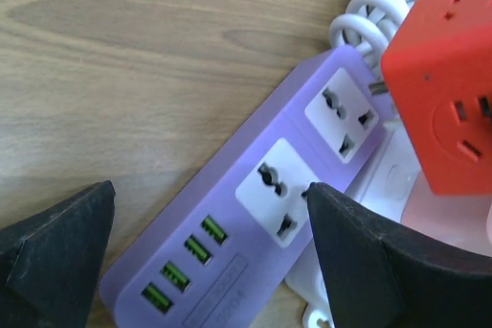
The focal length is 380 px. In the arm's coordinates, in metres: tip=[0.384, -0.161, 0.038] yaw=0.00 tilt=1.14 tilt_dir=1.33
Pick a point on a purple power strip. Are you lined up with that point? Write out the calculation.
Purple power strip: pixel (190, 326)
Where the gripper would land if it went straight down: (211, 190)
Error right in the image ≈ -0.010 m
Error up in the image ≈ -0.049 m
Image right, in the arm's axes = (cos(yaw), sin(yaw)) = (cos(0.00), sin(0.00)) = (1.000, 0.000)
Image up, in the arm's axes = (-sin(yaw), cos(yaw)) = (0.000, 1.000)
Move = error right * image right + error up * image up = -0.010 * (1.000, 0.000) + (-0.049) * (0.000, 1.000) = (-0.010, -0.049) m
Target = tip + move = (0.384, -0.161) + (-0.010, -0.049) = (0.374, -0.210) m
Length of the move = sqrt((-0.010)^2 + (-0.049)^2) = 0.050 m
Lined up (within 0.02 m)? 0.050 >= 0.02, so no
